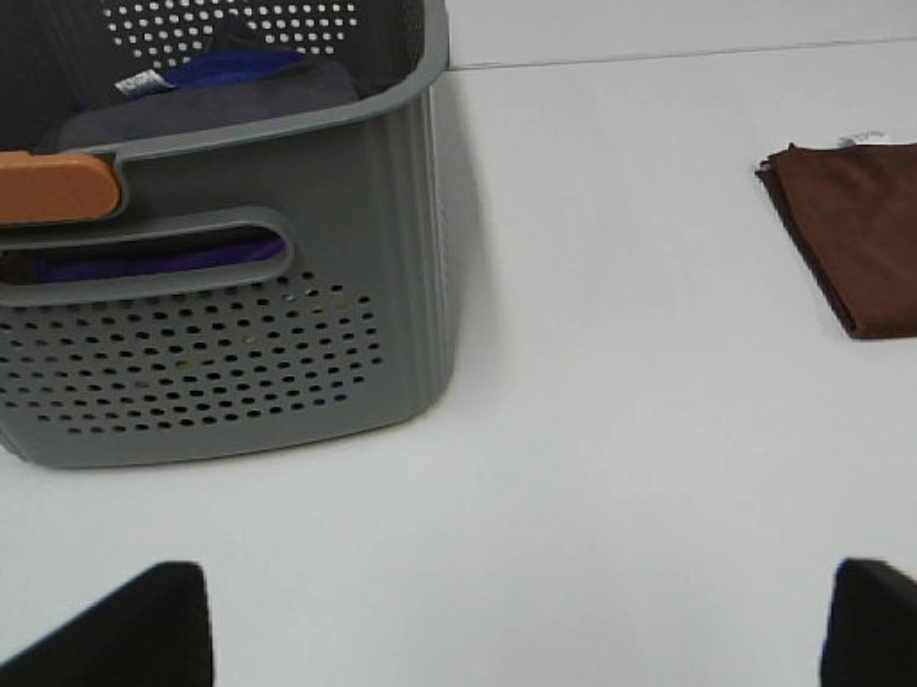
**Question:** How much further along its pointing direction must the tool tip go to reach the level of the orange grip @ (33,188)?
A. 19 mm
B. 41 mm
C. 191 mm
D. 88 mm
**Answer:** C

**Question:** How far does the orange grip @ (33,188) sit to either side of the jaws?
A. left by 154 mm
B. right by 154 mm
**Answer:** A

